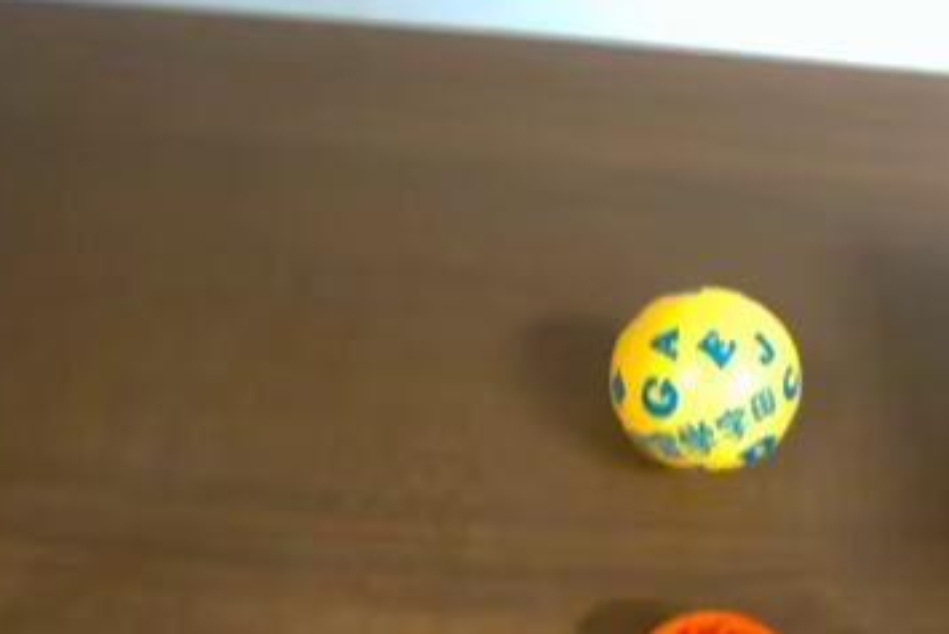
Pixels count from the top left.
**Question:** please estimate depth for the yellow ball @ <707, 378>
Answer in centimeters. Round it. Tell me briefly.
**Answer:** The camera sees the yellow ball @ <707, 378> at a depth of 28 centimeters.

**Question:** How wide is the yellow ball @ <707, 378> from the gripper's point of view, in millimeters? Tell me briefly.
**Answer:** Edge to edge, the yellow ball @ <707, 378> spans 63 millimeters.

